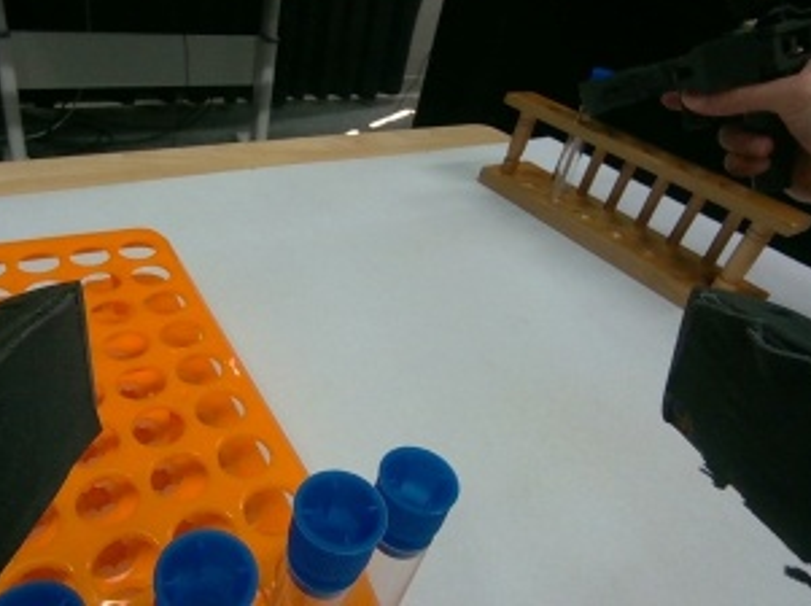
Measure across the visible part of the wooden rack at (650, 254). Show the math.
Real span ~ 21.5 cm
Edge pixels: (507, 155), (754, 263)
Apparent span = sqrt((754 - 507)**2 + (263 - 155)**2) = 270 px
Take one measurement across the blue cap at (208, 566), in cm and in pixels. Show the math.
Real span ~ 1.6 cm
Edge pixels: (157, 566), (257, 566)
Apparent span = 257 - 157 = 100 px
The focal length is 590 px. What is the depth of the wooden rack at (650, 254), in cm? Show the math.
Depth = focal length * real span / apparent span = 590 * 21.5 / 270 = 47.0 cm
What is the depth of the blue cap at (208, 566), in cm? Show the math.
Depth = focal length * real span / apparent span = 590 * 1.6 / 100 = 9.4 cm
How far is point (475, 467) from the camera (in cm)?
27.3
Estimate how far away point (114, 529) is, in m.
0.169
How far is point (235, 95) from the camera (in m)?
2.387
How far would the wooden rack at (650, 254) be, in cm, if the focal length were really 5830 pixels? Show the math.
Depth = focal length * real span / apparent span = 5830 * 21.5 / 270 = 464.2 cm
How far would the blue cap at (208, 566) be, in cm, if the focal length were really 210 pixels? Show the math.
Depth = focal length * real span / apparent span = 210 * 1.6 / 100 = 3.4 cm
